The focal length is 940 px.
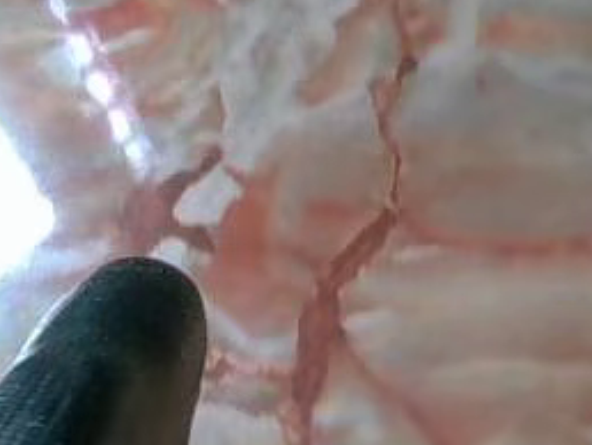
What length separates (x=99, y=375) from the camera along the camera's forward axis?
77 mm

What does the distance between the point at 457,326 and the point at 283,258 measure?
7.0 centimetres

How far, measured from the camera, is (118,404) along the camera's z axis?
76 millimetres

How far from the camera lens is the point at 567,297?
302 millimetres

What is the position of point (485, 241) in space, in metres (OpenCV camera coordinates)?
(0.067, 0.006, 0.324)

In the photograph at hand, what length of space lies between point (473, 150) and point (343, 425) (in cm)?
12.5

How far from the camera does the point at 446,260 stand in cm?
32.2

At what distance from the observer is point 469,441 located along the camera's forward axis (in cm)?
27.5

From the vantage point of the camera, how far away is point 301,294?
32.4 centimetres

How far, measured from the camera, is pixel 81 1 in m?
0.461

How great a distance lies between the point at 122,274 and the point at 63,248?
0.266 m

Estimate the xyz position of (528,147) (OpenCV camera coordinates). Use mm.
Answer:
(89, -29, 348)

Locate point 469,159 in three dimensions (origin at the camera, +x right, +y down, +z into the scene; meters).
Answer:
(0.066, -0.025, 0.351)

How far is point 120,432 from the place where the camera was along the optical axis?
0.075 metres

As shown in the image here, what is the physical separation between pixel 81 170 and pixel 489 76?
169mm

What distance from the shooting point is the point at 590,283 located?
304 mm
